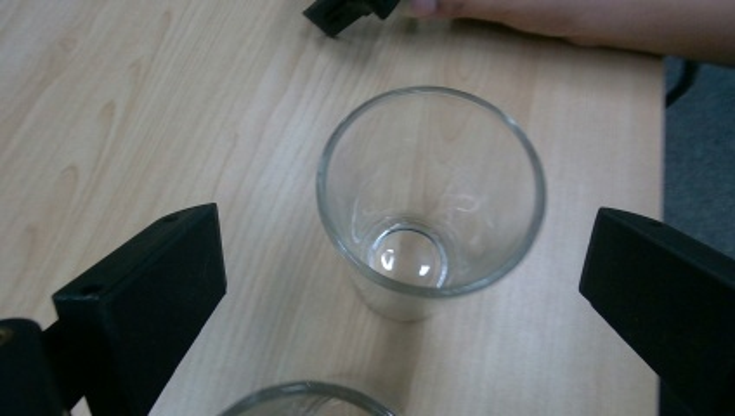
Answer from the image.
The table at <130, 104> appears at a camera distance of 25.3 centimetres.
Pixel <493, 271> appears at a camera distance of 9.8 centimetres.
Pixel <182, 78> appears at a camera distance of 25.9 centimetres.
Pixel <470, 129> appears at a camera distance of 12.0 centimetres.
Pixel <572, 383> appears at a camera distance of 18.2 centimetres.
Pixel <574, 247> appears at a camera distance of 20.6 centimetres.
